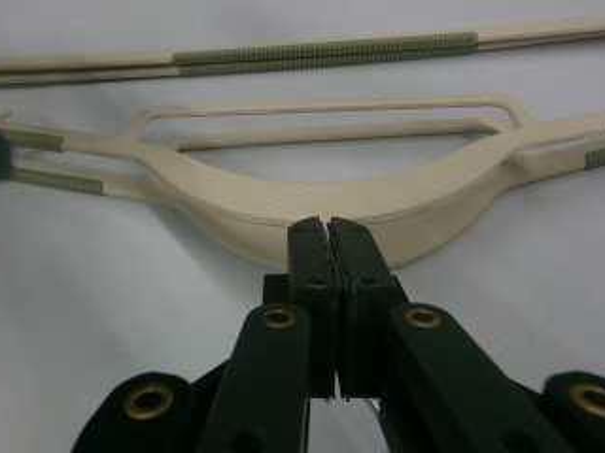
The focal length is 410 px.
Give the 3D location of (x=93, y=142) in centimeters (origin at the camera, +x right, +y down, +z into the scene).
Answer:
(-8.4, -3.4, 16.1)

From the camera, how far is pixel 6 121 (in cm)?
20.1

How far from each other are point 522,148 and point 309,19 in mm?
140

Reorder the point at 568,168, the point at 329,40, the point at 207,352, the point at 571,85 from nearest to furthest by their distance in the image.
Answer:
1. the point at 207,352
2. the point at 568,168
3. the point at 571,85
4. the point at 329,40

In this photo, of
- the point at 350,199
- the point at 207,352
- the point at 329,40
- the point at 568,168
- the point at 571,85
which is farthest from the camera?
the point at 329,40

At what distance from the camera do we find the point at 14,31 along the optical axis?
0.24 metres

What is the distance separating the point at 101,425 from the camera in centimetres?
5.0

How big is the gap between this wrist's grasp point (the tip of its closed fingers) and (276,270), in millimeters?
42

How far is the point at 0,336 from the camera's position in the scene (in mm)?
149

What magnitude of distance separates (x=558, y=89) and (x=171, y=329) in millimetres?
194

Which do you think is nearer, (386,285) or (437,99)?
(386,285)

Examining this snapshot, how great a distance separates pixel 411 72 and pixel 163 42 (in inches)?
5.28

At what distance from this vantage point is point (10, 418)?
135mm

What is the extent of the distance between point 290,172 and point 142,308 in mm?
80

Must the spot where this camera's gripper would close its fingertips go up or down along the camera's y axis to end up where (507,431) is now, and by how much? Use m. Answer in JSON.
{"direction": "down", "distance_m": 0.017}

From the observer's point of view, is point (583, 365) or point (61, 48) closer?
point (583, 365)

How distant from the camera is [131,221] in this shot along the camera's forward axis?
16.9 centimetres

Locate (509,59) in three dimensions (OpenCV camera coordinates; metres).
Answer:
(0.099, -0.080, 0.199)

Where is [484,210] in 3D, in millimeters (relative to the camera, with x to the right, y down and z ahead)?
(70, -6, 161)

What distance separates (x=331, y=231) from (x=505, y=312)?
8.2 cm

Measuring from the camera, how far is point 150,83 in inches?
8.20

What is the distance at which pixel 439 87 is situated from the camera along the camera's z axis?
193 millimetres

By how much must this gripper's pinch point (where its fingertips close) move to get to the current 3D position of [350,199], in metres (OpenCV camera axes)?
(0.008, -0.014, 0.001)

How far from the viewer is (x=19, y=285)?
6.24 inches

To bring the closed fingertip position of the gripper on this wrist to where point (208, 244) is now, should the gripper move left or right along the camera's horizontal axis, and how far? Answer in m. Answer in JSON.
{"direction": "left", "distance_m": 0.042}

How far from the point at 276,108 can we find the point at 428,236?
92 millimetres
